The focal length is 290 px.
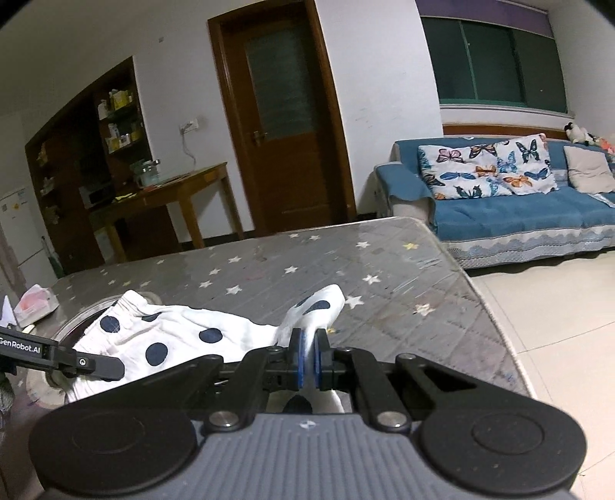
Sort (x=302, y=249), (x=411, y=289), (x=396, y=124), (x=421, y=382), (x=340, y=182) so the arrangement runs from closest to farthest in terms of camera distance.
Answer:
(x=421, y=382)
(x=411, y=289)
(x=302, y=249)
(x=396, y=124)
(x=340, y=182)

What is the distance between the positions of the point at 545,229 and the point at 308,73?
6.849ft

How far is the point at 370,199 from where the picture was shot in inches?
86.33

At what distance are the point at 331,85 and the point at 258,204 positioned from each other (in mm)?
1145

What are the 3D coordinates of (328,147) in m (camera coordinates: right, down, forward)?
(0.178, -0.985, 2.238)

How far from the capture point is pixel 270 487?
34 mm

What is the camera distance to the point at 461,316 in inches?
11.15

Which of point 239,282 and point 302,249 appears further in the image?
point 302,249

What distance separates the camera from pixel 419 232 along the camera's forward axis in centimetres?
50.1

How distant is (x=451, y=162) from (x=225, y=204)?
1831 mm

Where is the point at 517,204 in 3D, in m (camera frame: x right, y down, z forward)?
(1.285, -0.380, 1.369)

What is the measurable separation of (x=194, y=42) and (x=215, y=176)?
4.110ft

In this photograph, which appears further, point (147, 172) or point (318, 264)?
point (147, 172)

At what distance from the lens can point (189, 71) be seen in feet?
5.968

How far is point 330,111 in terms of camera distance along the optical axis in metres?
1.894

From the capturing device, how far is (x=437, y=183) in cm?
166.8

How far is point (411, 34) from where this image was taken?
4.941 feet
